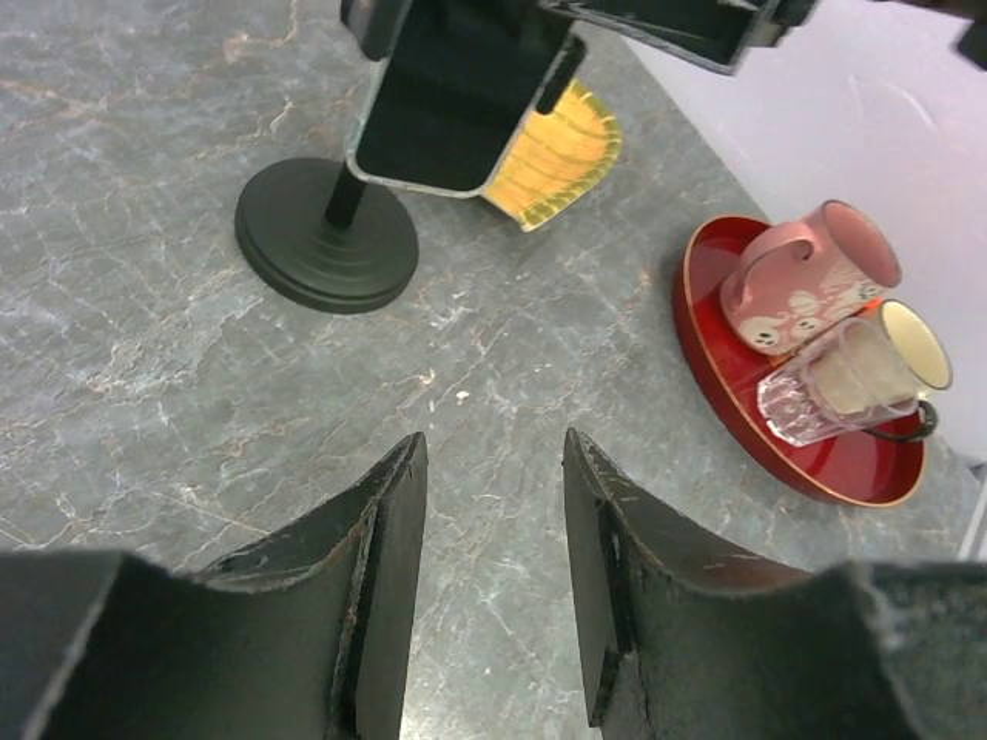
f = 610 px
nearer jaws the stand at <344, 255> vs the pink mug at <818, 269>: stand
